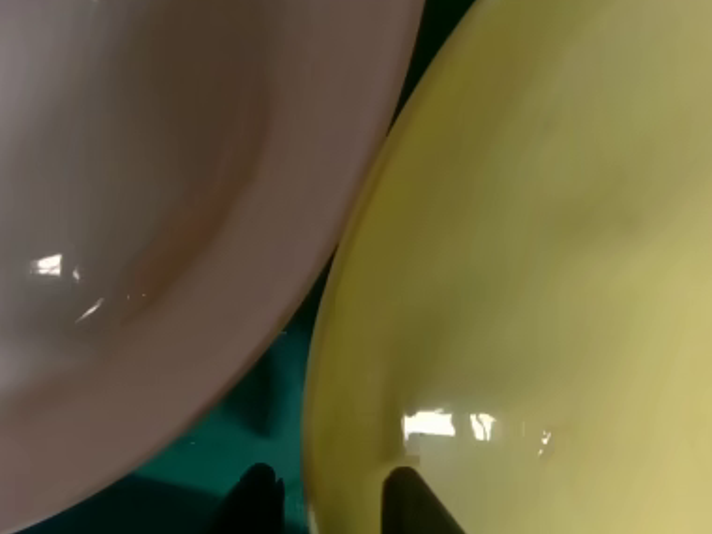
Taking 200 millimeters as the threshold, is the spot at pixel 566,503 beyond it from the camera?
no
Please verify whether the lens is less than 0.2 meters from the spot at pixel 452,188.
yes
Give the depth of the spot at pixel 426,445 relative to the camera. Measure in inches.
4.1 inches
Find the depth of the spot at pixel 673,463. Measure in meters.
0.115 meters
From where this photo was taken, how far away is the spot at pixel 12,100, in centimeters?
8.0 centimeters
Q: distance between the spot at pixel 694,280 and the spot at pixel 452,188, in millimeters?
47 millimeters
